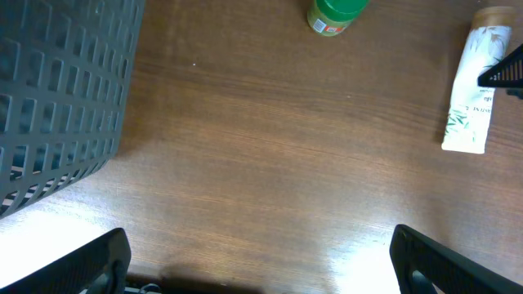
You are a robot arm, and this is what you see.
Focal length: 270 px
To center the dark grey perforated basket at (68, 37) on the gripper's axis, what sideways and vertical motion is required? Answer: 0.17 meters to the left, 0.06 meters up.
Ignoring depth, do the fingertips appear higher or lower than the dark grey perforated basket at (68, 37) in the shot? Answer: Lower.
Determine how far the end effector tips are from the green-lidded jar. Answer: 0.34 meters.
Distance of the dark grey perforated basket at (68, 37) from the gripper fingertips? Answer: 0.25 meters.
